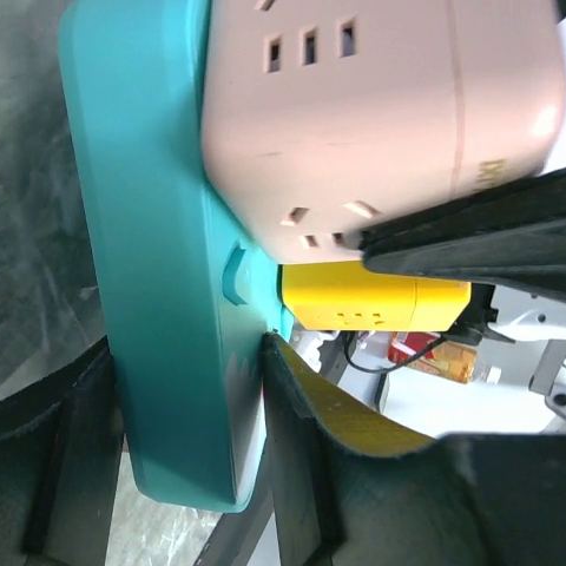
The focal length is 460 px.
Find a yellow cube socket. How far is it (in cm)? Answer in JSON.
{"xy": [329, 295], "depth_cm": 16.3}
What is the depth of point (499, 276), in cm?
9.8
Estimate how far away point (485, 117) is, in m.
0.068
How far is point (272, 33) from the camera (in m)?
0.081
